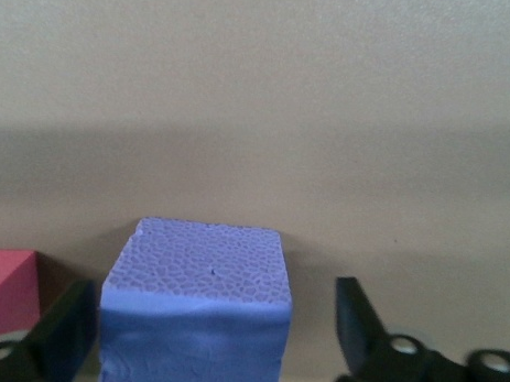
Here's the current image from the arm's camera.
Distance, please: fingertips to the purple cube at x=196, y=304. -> 0.036m.
